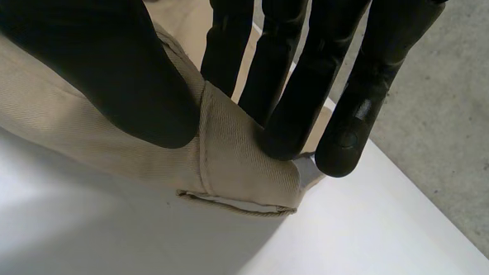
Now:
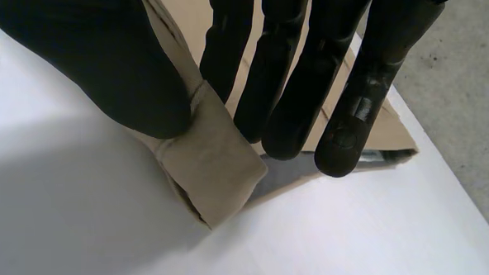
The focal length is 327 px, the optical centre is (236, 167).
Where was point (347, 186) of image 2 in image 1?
[329, 237]
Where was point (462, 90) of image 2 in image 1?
[418, 120]
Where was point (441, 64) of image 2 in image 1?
[394, 99]
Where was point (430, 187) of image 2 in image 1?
[411, 218]
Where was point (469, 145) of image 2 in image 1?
[437, 170]
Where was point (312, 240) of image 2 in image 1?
out of view
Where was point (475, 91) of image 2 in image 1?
[430, 119]
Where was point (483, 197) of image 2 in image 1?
[462, 219]
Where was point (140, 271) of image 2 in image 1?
out of view
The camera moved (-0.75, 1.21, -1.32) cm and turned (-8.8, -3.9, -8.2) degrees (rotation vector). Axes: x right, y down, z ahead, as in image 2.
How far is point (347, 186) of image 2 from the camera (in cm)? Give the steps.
Same point in image 1: (329, 237)
Lens distortion: small
With the camera's turn undone = (329, 237) rotated by (8.8, 3.9, 8.2) degrees = (344, 201)
Disparity in y = 201 - 186 = 15 px
Pixels from centre = 201 - 167 = 34 px
Depth = (focal length * move down - pixels from centre * move ahead) / disparity = (327 * 1.21 - 34 * (-1.32)) / 15 = (395.67 - (-44.88)) / 15 = 440.55 / 15 = 29.4 cm
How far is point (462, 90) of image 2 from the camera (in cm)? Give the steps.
Same point in image 1: (418, 120)
Lens distortion: small
With the camera's turn undone = (418, 120) rotated by (8.8, 3.9, 8.2) degrees = (463, 95)
Disparity in y = 95 - 90 = 5 px, too small to triangulate
Estimated depth: about 54.9 cm
